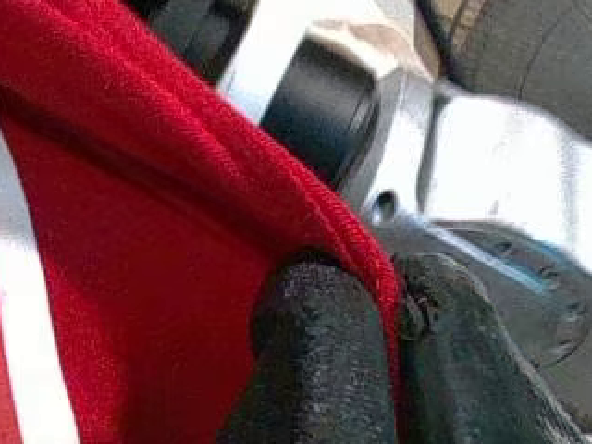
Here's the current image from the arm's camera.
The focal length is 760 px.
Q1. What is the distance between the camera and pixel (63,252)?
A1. about 4in

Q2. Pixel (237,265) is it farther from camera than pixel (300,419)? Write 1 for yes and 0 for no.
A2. 1

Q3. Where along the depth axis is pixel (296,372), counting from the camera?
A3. about 3in

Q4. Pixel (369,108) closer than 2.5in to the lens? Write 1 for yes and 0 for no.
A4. 0

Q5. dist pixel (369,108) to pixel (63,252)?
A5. about 3in

